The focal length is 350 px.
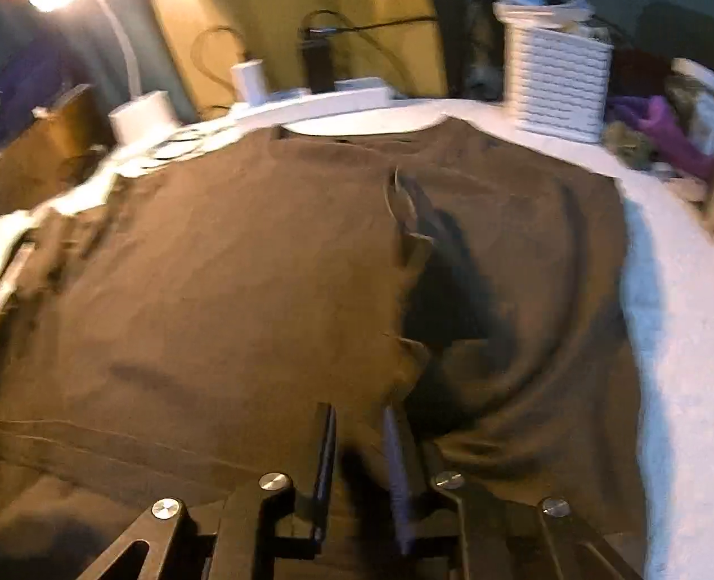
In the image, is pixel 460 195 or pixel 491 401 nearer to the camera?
pixel 491 401

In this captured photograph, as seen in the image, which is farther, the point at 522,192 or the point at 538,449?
the point at 522,192

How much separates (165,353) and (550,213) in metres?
0.243

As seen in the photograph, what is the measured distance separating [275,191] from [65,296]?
20.1 centimetres

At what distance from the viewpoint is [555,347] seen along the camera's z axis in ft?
0.428

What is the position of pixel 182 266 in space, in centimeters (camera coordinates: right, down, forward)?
(-11.9, -1.8, 21.7)

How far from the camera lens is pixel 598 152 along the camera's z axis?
0.280 m

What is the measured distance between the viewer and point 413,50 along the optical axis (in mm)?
359

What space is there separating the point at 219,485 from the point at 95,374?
0.382ft

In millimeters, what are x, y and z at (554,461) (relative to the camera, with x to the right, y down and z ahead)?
(72, 60, 100)

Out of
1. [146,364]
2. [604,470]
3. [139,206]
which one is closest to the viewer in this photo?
[604,470]

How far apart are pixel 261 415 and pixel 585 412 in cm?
13.6

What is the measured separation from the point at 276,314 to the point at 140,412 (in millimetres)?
91

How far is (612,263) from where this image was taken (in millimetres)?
153

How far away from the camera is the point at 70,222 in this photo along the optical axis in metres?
0.278

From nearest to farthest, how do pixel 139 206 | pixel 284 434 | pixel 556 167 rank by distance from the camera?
pixel 284 434
pixel 556 167
pixel 139 206

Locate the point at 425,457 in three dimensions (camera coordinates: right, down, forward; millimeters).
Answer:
(18, 43, 82)

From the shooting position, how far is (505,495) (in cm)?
9.8

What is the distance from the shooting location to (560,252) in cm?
16.9

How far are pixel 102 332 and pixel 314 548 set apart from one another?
0.207 meters

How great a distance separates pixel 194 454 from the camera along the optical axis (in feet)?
0.423

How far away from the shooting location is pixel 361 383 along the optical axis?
0.473 feet
